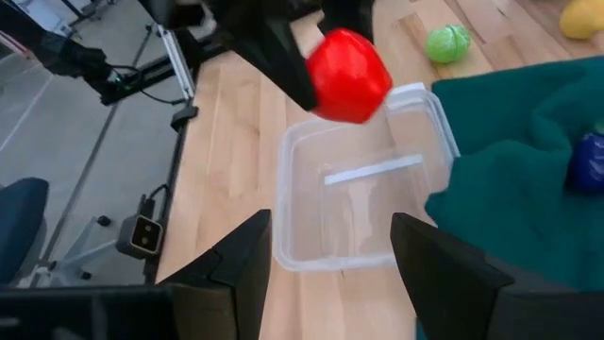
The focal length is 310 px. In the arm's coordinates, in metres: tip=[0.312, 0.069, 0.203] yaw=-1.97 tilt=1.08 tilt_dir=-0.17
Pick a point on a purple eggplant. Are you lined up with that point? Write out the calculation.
Purple eggplant: at (586, 178)
Going straight down, the gripper lands at: (410, 335)
Offset right in the image ~ 0.162 m
Offset up in the image ~ 0.095 m
Image right, in the arm's axes = (cos(yaw), sin(yaw)) = (cos(-1.97), sin(-1.97)) = (-0.389, -0.921)
Image up, in the arm's axes = (-sin(yaw), cos(yaw)) = (0.921, -0.389)
Move = offset right * image right + offset up * image up = 0.162 * (-0.389, -0.921) + 0.095 * (0.921, -0.389) = (0.024, -0.186) m
New position = tip + move = (0.312, 0.069) + (0.024, -0.186) = (0.336, -0.117) m
Distance to move = sqrt(0.024**2 + (-0.186)**2) = 0.188 m
Lined up (within 0.02 m)? 0.188 >= 0.02, so no
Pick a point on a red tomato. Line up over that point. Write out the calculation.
Red tomato: at (351, 79)
Going straight down, the gripper lands at: (410, 335)
Offset right in the image ~ 0.014 m (measured parallel to the ground, though from here the point appears left of the landing spot)
Offset up in the image ~ 0.107 m
Image right, in the arm's axes = (cos(yaw), sin(yaw)) = (cos(-1.97), sin(-1.97)) = (-0.389, -0.921)
Image up, in the arm's axes = (-sin(yaw), cos(yaw)) = (0.921, -0.389)
Move = offset right * image right + offset up * image up = 0.014 * (-0.389, -0.921) + 0.107 * (0.921, -0.389) = (0.093, -0.055) m
New position = tip + move = (0.312, 0.069) + (0.093, -0.055) = (0.405, 0.014) m
Distance to move = sqrt(0.093**2 + (-0.055)**2) = 0.108 m
Already lined up (within 0.02 m)? 0.108 >= 0.02, so no
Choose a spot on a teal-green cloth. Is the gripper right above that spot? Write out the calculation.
Teal-green cloth: at (521, 111)
Going straight down, the gripper lands at: (410, 335)
Offset right in the image ~ 0.159 m
Offset up in the image ~ 0.197 m
Image right, in the arm's axes = (cos(yaw), sin(yaw)) = (cos(-1.97), sin(-1.97)) = (-0.389, -0.921)
Image up, in the arm's axes = (-sin(yaw), cos(yaw)) = (0.921, -0.389)
Move = offset right * image right + offset up * image up = 0.159 * (-0.389, -0.921) + 0.197 * (0.921, -0.389) = (0.120, -0.223) m
New position = tip + move = (0.312, 0.069) + (0.120, -0.223) = (0.432, -0.154) m
Distance to move = sqrt(0.120**2 + (-0.223)**2) = 0.253 m
Lined up (within 0.02 m)? 0.253 >= 0.02, so no
